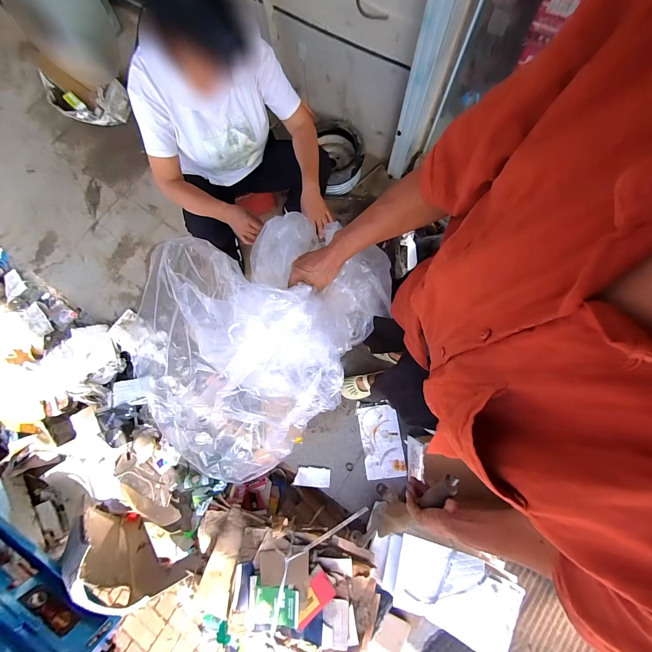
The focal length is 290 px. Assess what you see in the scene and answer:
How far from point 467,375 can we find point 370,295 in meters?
0.318

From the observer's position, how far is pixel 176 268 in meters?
0.507

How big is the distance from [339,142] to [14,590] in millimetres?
2317

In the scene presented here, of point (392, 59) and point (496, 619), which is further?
point (392, 59)

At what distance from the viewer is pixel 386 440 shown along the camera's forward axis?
120.8cm

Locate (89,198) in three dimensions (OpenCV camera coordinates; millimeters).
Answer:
(-1251, -674, 1519)

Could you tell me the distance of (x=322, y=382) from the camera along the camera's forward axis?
457 millimetres

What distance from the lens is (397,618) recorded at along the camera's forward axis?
1.048 metres

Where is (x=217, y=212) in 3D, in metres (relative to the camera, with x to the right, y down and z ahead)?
(-0.346, -0.362, 0.917)

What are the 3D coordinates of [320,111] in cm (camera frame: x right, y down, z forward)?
(-2.5, -106.6, 142.5)

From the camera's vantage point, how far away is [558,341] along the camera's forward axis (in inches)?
6.81

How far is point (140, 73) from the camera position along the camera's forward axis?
2.564 ft

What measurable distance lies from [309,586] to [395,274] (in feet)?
3.905

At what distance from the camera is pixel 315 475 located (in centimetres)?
118.6

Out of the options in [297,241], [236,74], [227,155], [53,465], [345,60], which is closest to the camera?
[297,241]

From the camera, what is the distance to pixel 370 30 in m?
1.021

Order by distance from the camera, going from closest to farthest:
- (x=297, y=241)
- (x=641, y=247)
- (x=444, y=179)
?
(x=641, y=247) < (x=444, y=179) < (x=297, y=241)

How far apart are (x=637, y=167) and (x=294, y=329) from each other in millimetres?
384

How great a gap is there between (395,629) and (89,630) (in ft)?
3.593

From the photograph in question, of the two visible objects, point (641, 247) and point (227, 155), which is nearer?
point (641, 247)

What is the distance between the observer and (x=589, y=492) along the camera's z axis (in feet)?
0.482

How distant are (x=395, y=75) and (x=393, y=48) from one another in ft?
0.295
